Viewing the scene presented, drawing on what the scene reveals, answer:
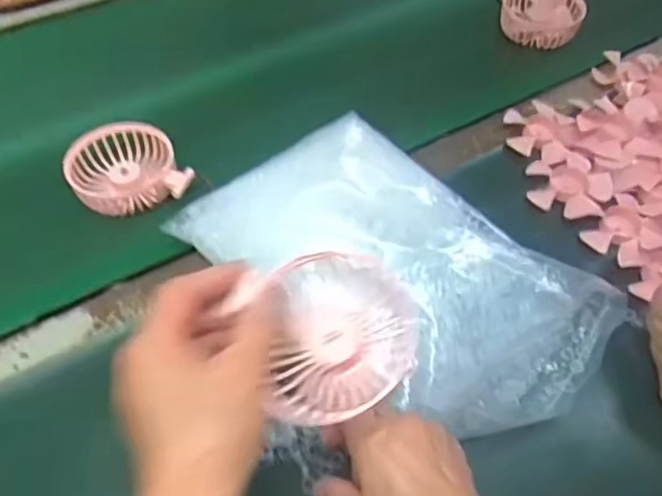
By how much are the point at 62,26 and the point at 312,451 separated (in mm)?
625

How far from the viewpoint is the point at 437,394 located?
0.387 m

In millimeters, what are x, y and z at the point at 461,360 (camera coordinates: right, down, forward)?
(93, 80, 407)

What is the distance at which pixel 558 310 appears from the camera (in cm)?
42.7

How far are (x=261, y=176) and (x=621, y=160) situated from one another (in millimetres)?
319

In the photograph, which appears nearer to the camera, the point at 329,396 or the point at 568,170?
the point at 329,396

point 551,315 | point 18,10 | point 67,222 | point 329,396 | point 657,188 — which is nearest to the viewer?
point 329,396

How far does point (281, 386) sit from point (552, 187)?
0.332 meters

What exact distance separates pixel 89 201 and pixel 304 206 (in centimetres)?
19.7

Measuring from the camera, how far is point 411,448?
30.1 centimetres

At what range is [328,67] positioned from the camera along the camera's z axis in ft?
2.014

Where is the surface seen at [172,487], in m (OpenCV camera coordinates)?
(-0.064, 0.097, 0.233)

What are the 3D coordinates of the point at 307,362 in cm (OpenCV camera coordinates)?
(-1.3, 6.2, 31.1)

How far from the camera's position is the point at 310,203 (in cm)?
43.1

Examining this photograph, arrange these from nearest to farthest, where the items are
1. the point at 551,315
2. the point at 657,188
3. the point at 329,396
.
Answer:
1. the point at 329,396
2. the point at 551,315
3. the point at 657,188

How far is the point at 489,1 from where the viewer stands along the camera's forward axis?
0.720m

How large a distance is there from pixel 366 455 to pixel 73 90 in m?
0.643

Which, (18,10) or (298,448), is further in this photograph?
(18,10)

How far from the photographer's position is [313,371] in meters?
0.310

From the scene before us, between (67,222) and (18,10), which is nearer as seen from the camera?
(67,222)

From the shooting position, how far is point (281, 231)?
0.424 m

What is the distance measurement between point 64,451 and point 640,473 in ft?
1.218

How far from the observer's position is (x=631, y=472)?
1.224 ft
